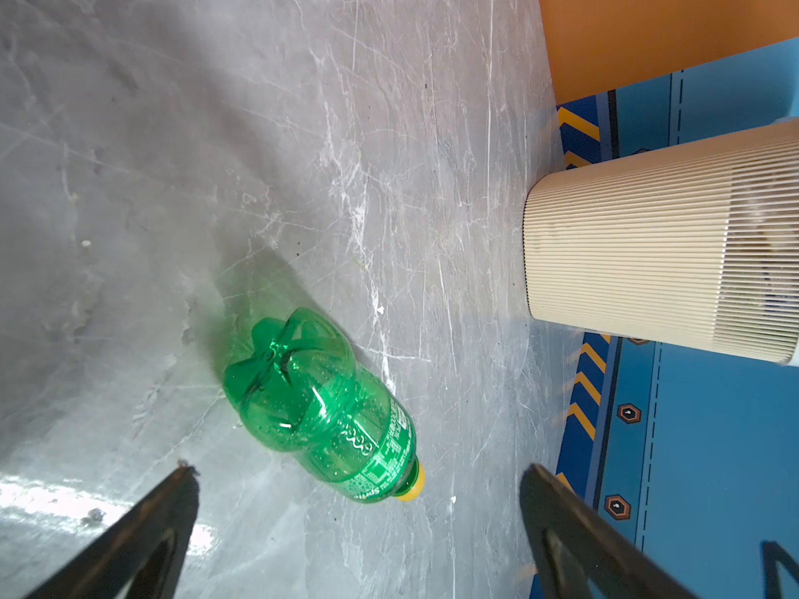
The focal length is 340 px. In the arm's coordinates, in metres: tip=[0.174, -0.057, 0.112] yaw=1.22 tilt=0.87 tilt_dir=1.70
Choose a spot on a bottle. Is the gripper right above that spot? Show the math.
Bottle: at (310, 402)
Spot straight below the gripper: (238, 412)
Gap right in the image ≈ 0.023 m
Gap up in the image ≈ 0.002 m
Image right, in the arm's axes = (cos(yaw), sin(yaw)) = (cos(1.22), sin(1.22)) = (0.344, 0.939)
Image up, in the arm's axes = (-sin(yaw), cos(yaw)) = (-0.939, 0.344)
Move = gap right * image right + gap up * image up = 0.023 * (0.344, 0.939) + 0.002 * (-0.939, 0.344) = (0.006, 0.022) m
Goal = tip + move = (0.174, -0.057) + (0.006, 0.022) = (0.180, -0.035) m
Distance to move = sqrt(0.006^2 + 0.022^2) = 0.023 m
Lined up (within 0.02 m)? 0.023 >= 0.02, so no
